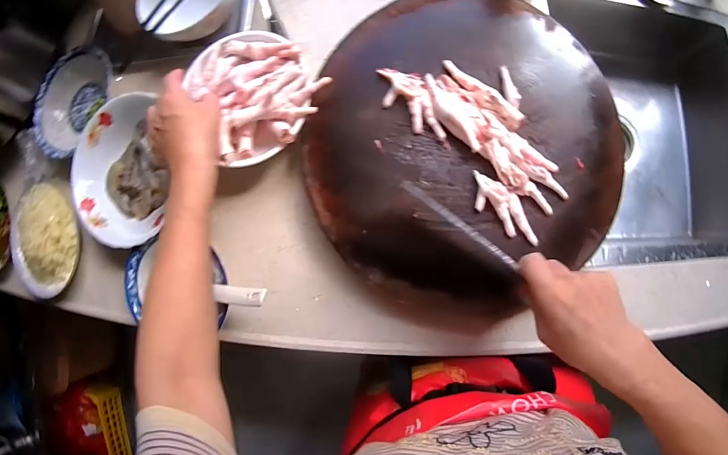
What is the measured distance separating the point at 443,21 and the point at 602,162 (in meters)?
0.25

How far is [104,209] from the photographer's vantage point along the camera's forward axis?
1.573 ft

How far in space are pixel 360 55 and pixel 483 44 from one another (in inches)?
5.80

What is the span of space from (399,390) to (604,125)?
0.39 m

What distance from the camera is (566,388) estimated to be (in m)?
0.38

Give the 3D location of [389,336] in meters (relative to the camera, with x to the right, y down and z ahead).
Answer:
(0.028, 0.125, 0.471)

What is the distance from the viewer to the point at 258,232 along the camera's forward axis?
50.5 cm

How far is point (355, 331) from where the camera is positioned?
0.48 meters

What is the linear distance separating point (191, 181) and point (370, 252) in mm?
197

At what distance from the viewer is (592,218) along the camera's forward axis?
427mm

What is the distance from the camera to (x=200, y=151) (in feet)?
1.16

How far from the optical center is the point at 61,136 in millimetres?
521

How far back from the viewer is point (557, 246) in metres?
0.43

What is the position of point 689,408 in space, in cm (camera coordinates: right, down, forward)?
(25.6, 15.4, 23.8)

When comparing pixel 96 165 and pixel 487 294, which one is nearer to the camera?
pixel 487 294

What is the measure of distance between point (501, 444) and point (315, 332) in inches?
11.16

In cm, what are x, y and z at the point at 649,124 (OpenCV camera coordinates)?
(52.7, -17.9, 62.7)

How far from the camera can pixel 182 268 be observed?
0.32 metres

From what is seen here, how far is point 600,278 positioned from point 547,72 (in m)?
0.26
